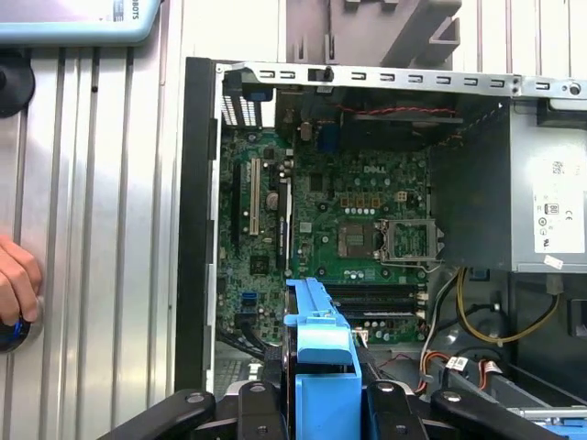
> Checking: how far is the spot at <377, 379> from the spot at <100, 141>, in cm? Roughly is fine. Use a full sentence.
In the real scene, the spot at <377, 379> and the spot at <100, 141> are separated by 43 cm, point to point.
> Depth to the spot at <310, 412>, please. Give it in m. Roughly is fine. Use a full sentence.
The camera sees the spot at <310, 412> at a depth of 0.11 m.
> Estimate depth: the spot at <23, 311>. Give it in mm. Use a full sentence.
In this image, the depth of the spot at <23, 311> is roughly 387 mm.
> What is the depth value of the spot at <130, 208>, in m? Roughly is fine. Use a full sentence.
The distance from the camera to the spot at <130, 208> is 0.43 m.
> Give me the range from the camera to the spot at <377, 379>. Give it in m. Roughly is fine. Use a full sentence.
The camera is separated from the spot at <377, 379> by 0.12 m.
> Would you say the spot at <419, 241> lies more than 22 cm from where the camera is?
yes
